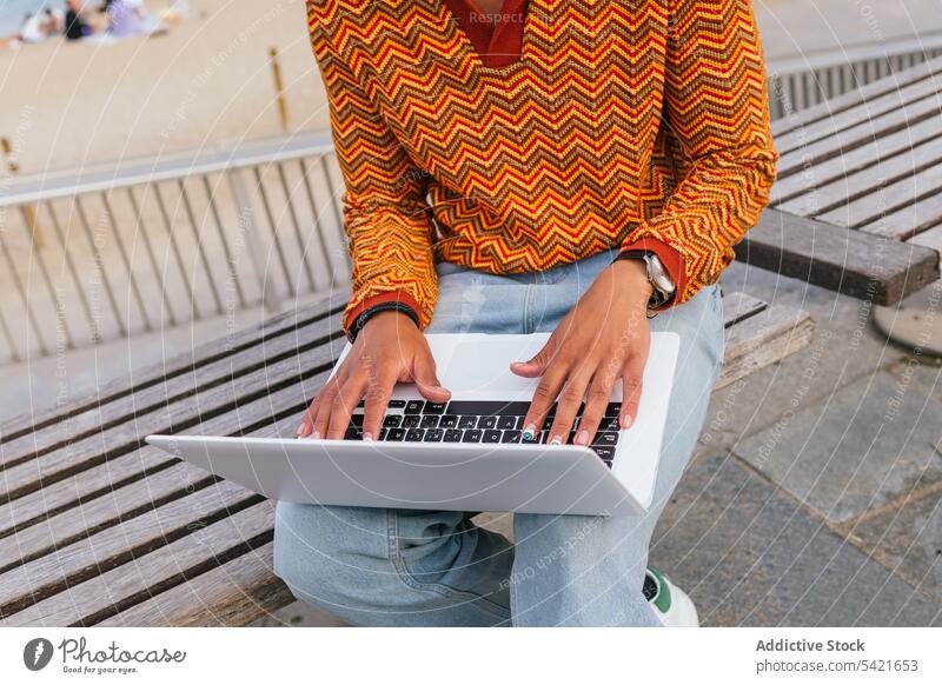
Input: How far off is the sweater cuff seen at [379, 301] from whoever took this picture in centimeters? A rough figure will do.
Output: 163cm or so.
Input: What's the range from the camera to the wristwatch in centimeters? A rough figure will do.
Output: I'd say 154cm.
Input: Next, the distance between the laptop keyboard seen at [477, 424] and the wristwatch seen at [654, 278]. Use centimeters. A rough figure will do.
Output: Around 22cm.
